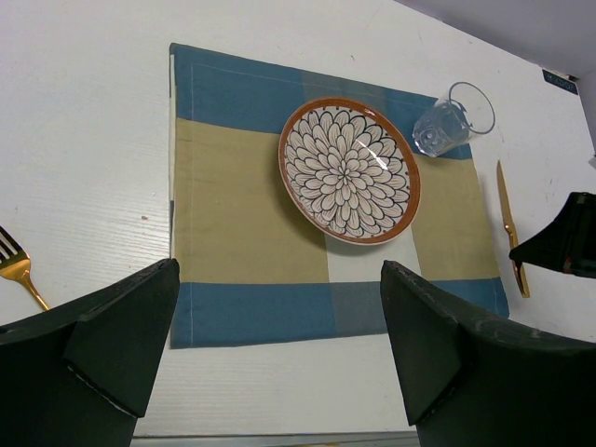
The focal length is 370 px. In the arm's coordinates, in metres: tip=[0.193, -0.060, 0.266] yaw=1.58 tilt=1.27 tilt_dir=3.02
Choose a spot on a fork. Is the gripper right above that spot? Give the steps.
Fork: at (15, 261)
Spot straight below the gripper: (188, 324)
Offset right in the picture ≈ -0.162 m
Offset up in the picture ≈ 0.049 m
Picture right, in the arm's axes = (cos(yaw), sin(yaw)) = (cos(1.58), sin(1.58)) = (-0.009, 1.000)
Picture up, in the arm's axes = (-sin(yaw), cos(yaw)) = (-1.000, -0.009)
Move = offset right · picture right + offset up · picture up = -0.162 · (-0.009, 1.000) + 0.049 · (-1.000, -0.009) = (-0.048, -0.162) m
Target = tip + move = (0.193, -0.060) + (-0.048, -0.162) = (0.145, -0.222) m
Length of the move = √((-0.048)² + (-0.162)²) = 0.169 m
Lined up (within 0.02 m)? 0.169 ≥ 0.02, so no
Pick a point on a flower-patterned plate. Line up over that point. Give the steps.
Flower-patterned plate: at (348, 168)
Spot straight below the gripper: (188, 324)
Offset right in the picture ≈ 0.190 m
Offset up in the picture ≈ 0.213 m
Picture right, in the arm's axes = (cos(yaw), sin(yaw)) = (cos(1.58), sin(1.58)) = (-0.009, 1.000)
Picture up, in the arm's axes = (-sin(yaw), cos(yaw)) = (-1.000, -0.009)
Move = offset right · picture right + offset up · picture up = 0.190 · (-0.009, 1.000) + 0.213 · (-1.000, -0.009) = (-0.215, 0.188) m
Target = tip + move = (0.193, -0.060) + (-0.215, 0.188) = (-0.022, 0.128) m
Length of the move = √((-0.215)² + 0.188²) = 0.286 m
Already lined up (within 0.02 m)? 0.286 ≥ 0.02, so no
